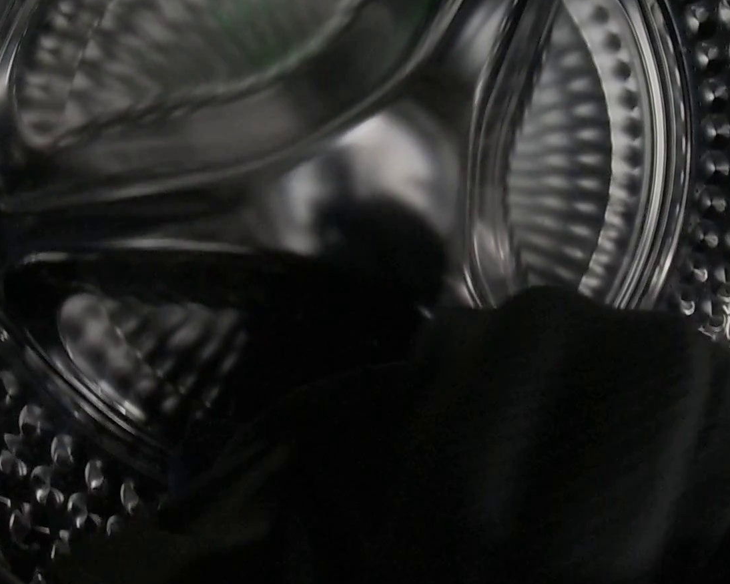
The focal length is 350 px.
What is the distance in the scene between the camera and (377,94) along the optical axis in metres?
0.137

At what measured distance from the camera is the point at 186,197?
15.6 centimetres

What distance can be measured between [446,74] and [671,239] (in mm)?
243

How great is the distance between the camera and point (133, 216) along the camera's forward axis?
15.8 centimetres

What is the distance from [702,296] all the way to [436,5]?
28.9 centimetres

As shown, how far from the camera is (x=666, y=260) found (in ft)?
0.741

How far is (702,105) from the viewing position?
15.9cm

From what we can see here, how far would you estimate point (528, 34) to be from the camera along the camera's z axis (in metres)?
0.142

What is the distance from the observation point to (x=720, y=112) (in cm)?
14.8

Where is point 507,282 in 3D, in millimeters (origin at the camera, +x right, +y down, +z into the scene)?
(79, -4, 184)

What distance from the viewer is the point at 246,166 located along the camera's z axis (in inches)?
5.85

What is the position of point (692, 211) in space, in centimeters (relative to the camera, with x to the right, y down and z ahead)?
(26.3, -5.9, 19.9)

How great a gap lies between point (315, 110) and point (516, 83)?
0.104m

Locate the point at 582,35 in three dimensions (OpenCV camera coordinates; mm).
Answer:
(145, -174, 167)

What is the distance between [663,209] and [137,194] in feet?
1.210

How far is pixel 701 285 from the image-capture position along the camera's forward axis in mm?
201

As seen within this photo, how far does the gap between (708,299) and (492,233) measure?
0.210 metres
